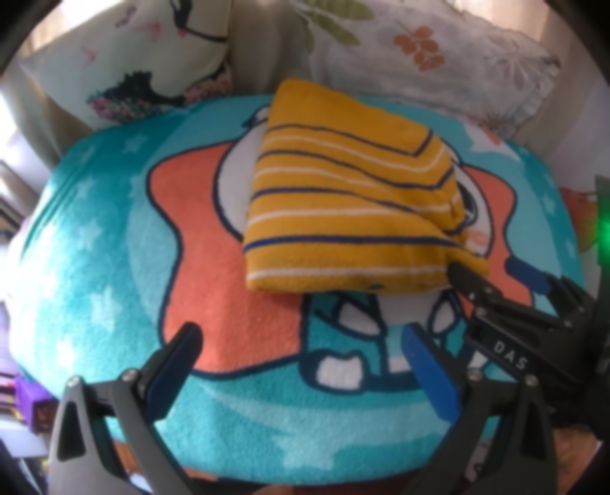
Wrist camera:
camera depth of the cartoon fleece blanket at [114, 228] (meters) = 0.218
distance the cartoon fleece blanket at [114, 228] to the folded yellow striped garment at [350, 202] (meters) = 0.269
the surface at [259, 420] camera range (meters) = 0.153
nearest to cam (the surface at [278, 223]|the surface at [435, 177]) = surface at [278, 223]
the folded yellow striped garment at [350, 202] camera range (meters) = 0.156
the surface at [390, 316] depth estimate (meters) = 0.189
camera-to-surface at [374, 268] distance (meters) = 0.140
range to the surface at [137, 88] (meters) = 0.210
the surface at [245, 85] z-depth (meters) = 0.333
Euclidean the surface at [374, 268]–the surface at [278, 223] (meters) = 0.069
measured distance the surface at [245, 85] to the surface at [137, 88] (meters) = 0.195
